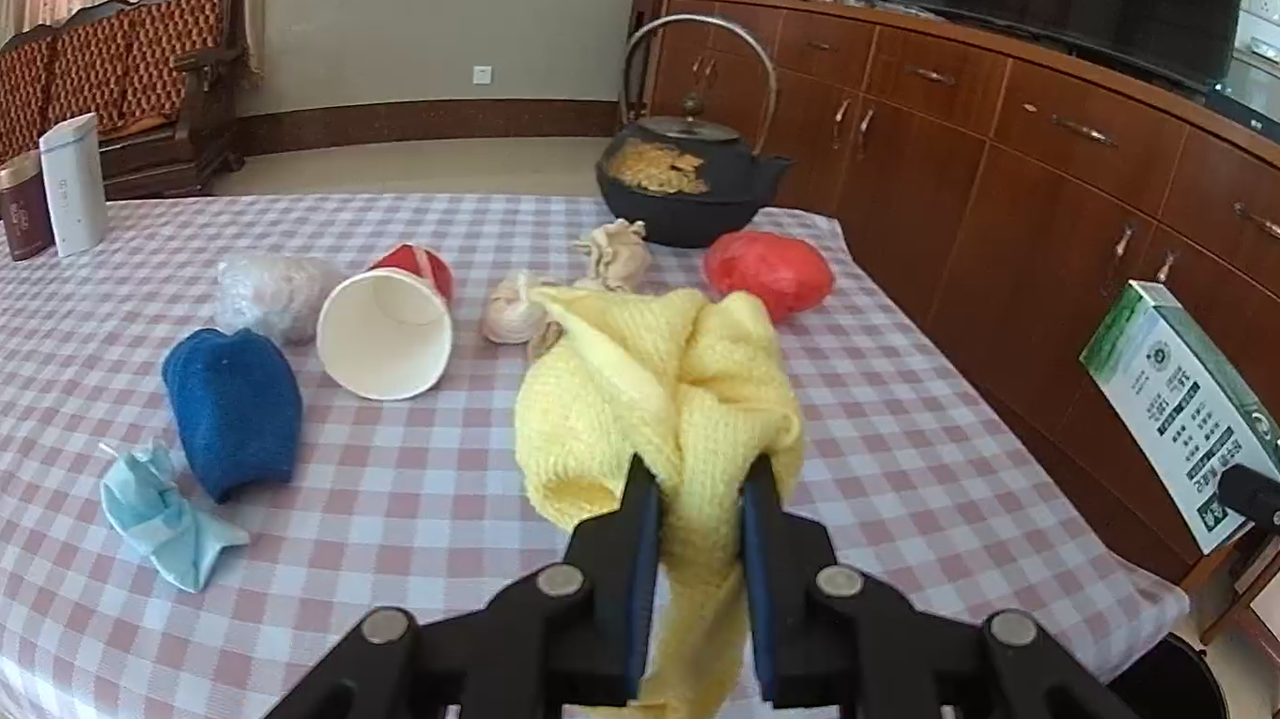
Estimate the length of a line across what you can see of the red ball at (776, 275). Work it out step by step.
Actual size ≈ 7.9 cm
Opposite edges: (714, 243), (823, 299)
Apparent size = √((823 − 714)² + (299 − 243)²) = 123 px
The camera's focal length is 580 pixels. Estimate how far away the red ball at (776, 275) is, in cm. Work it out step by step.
Distance = focal length × actual size ÷ apparent size = 580 × 7.9 ÷ 123 = 37.3 cm
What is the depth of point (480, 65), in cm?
224.4
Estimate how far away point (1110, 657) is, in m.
0.181
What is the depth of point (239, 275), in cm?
24.5
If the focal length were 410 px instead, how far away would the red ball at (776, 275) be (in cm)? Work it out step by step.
Distance = focal length × actual size ÷ apparent size = 410 × 7.9 ÷ 123 = 26.3 cm
